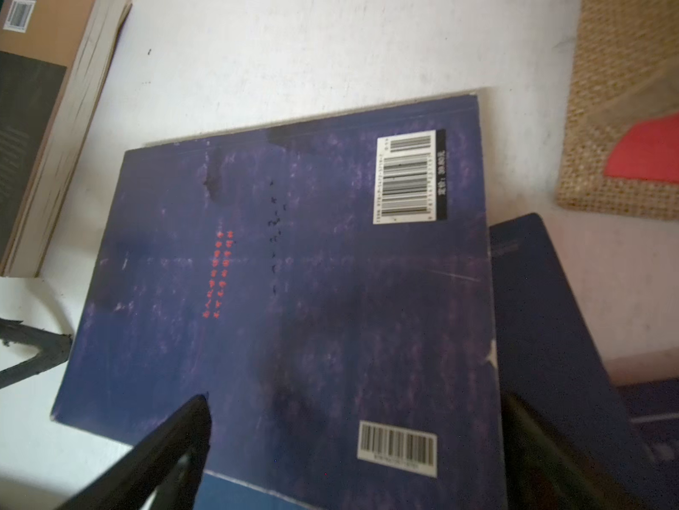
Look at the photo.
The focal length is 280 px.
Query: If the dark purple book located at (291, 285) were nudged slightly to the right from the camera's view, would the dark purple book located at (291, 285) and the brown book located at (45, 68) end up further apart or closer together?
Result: further apart
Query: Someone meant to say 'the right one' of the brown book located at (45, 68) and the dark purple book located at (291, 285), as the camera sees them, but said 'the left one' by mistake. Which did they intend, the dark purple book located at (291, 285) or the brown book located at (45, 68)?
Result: the dark purple book
